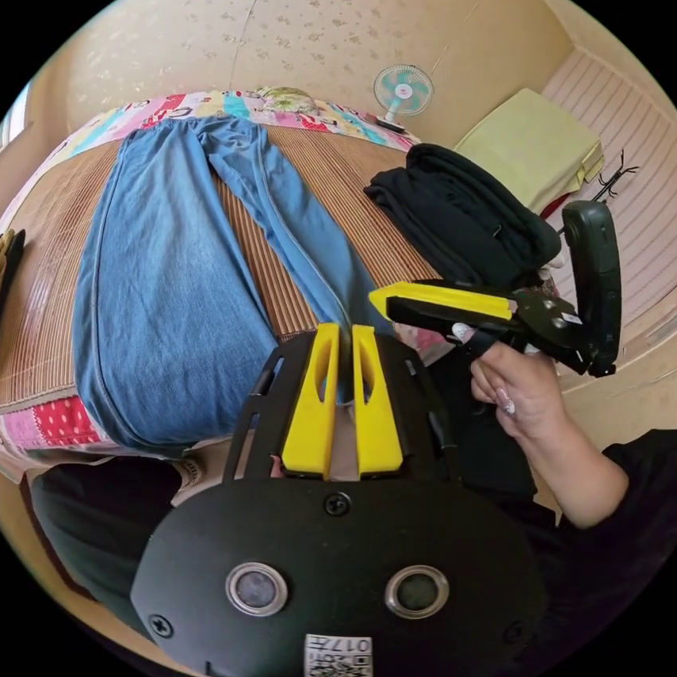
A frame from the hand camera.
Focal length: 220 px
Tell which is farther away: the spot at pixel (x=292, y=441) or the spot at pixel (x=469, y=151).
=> The spot at pixel (x=469, y=151)
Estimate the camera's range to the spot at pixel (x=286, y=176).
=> 369mm
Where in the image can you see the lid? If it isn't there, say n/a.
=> n/a
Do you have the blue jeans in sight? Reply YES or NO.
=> YES
